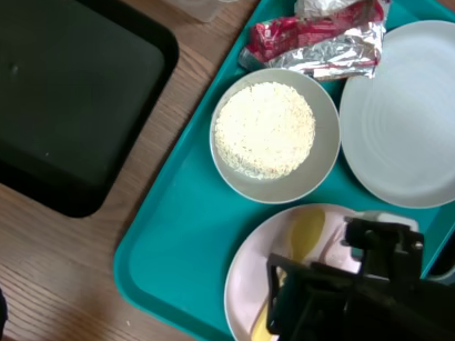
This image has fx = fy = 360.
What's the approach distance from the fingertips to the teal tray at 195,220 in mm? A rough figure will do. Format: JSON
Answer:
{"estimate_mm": 240}
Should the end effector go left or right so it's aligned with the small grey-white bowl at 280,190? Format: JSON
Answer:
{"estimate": "right"}
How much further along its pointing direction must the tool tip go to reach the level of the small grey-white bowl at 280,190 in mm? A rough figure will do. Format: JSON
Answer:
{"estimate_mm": 241}
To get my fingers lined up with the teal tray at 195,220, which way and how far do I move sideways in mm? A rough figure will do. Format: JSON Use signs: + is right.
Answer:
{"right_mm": 20}
